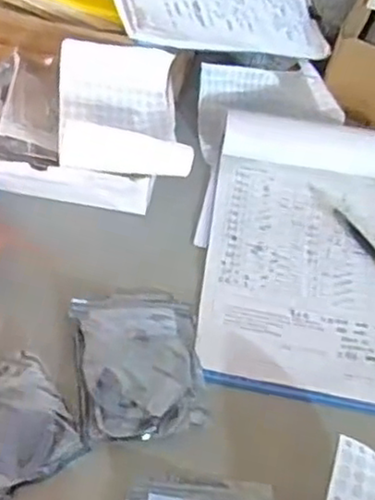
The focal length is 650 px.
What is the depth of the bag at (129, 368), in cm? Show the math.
Endpoints: (137, 294), (137, 441)
Real size ≈ 14.0 cm
Apparent size = 441 - 294 = 147 px
Distance from the camera = focal length * real size / apparent size = 650 * 14.0 / 147 = 61.9 cm
